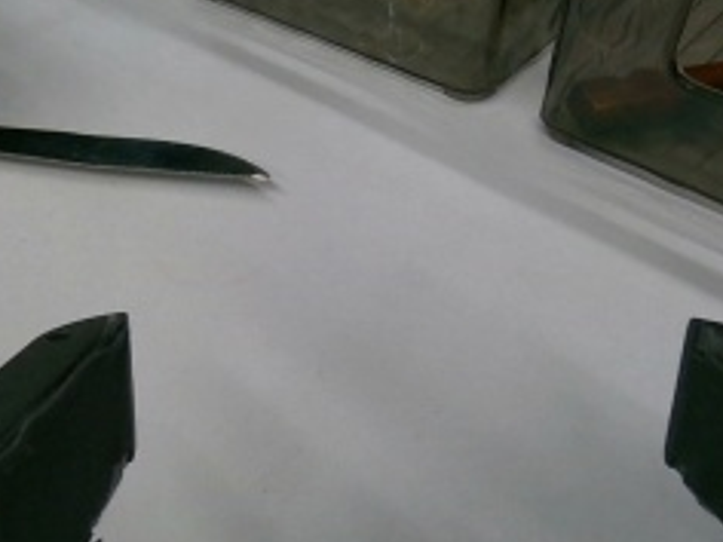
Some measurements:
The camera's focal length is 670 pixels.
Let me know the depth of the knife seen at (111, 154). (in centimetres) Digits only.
21.4

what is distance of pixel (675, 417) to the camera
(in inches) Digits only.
3.7

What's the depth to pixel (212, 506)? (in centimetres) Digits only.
13.7

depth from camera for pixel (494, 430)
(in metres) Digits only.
0.147

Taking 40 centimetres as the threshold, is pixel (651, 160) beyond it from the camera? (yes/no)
no

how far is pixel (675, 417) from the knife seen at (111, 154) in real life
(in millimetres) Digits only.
183

